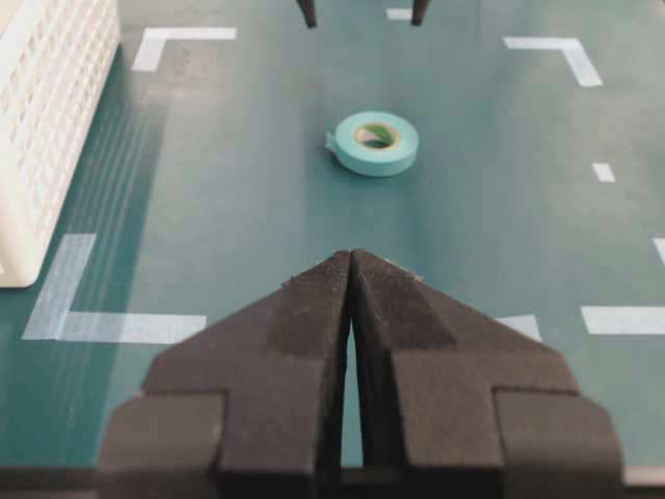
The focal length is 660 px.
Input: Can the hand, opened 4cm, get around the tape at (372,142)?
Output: no
